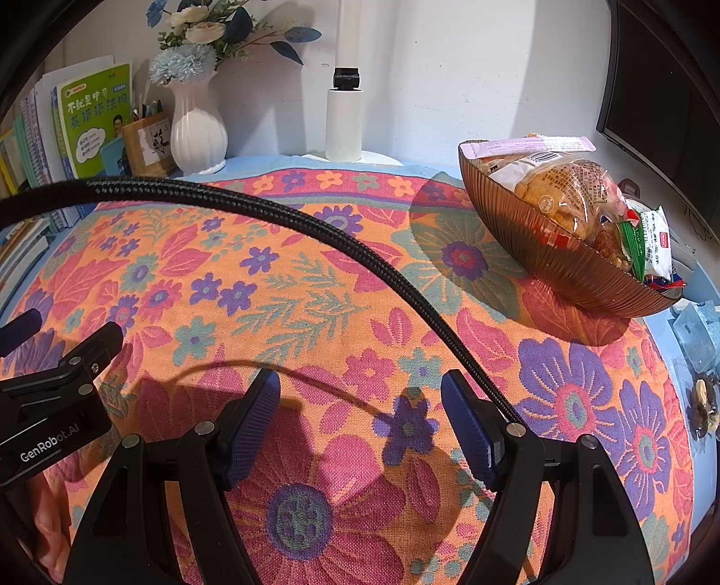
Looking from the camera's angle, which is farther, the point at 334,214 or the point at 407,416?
the point at 334,214

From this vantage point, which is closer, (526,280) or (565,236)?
(565,236)

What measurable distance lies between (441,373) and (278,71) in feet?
1.468

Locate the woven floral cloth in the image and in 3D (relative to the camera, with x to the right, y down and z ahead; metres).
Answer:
(315,279), at (-0.029, -0.015, 0.190)

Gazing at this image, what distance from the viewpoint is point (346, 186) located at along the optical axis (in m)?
0.262

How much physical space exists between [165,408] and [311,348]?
0.093 m

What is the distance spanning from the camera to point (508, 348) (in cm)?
15.5

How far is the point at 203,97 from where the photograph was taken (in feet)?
0.881

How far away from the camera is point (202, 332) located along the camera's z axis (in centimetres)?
15.3

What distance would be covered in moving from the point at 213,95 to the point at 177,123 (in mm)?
97

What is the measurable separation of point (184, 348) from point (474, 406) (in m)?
0.158

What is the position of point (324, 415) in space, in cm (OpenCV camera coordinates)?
(-1.6, 5.6, 12.7)

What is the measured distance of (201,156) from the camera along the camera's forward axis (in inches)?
12.50

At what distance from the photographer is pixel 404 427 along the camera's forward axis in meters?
0.124

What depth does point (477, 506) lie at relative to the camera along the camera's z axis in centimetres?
9.4

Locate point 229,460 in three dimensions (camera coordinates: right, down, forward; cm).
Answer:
(-3.6, 4.5, 6.2)

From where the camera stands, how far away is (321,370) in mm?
143

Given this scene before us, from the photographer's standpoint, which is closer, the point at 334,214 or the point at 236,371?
the point at 236,371
